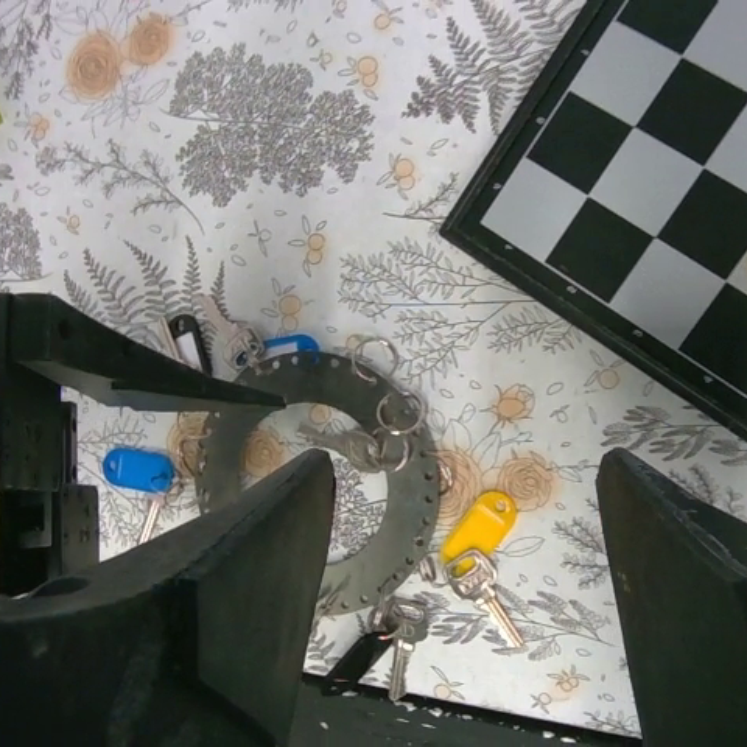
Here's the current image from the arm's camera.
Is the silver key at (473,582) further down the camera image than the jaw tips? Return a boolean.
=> True
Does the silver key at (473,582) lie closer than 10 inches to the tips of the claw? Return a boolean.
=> True
